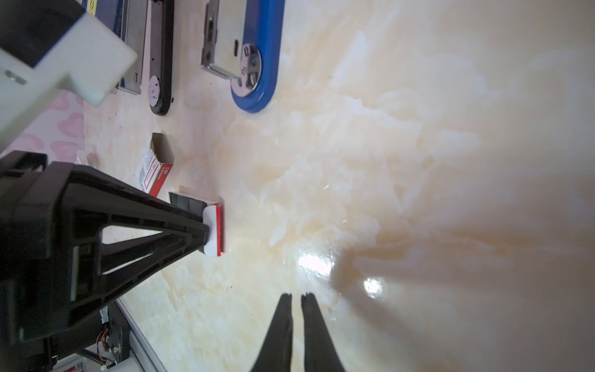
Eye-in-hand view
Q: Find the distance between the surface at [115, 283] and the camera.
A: roughly 119 millimeters
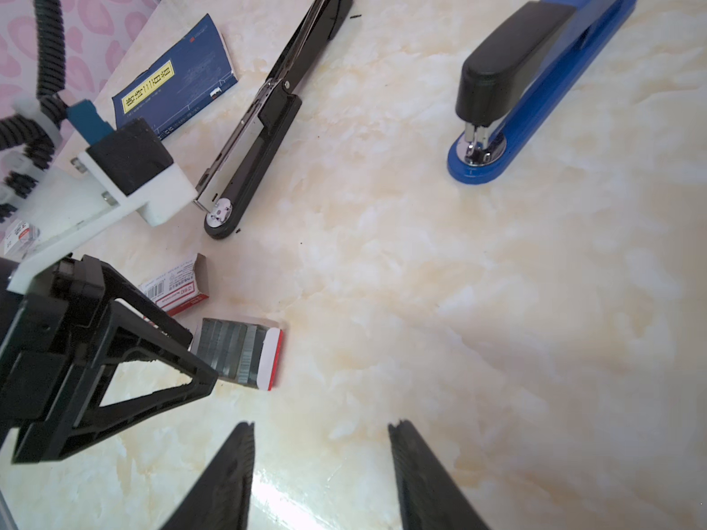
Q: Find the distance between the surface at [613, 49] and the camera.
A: roughly 213 millimeters
